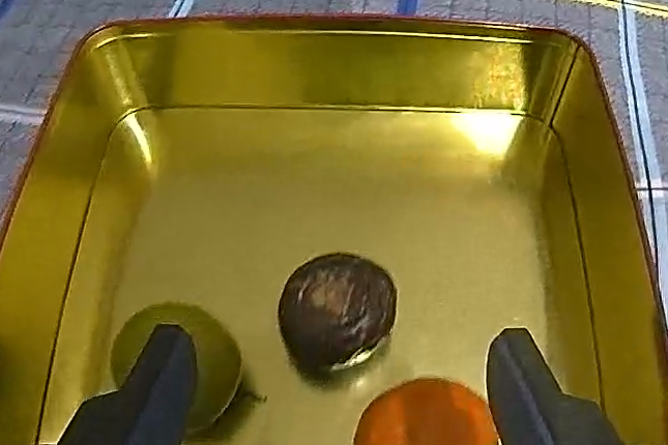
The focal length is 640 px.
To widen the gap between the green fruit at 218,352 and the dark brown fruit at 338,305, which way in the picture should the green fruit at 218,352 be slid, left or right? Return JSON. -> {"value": "left"}
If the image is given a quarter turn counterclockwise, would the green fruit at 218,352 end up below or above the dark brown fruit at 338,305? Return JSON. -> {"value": "below"}
